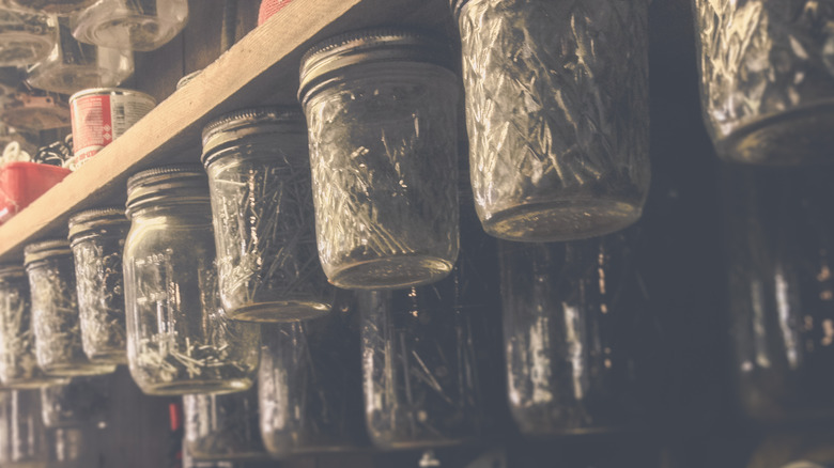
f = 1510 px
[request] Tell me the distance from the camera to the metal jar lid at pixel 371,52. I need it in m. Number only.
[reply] 0.734
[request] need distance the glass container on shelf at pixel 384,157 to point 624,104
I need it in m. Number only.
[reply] 0.133
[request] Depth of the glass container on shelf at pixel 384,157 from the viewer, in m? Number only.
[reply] 0.716
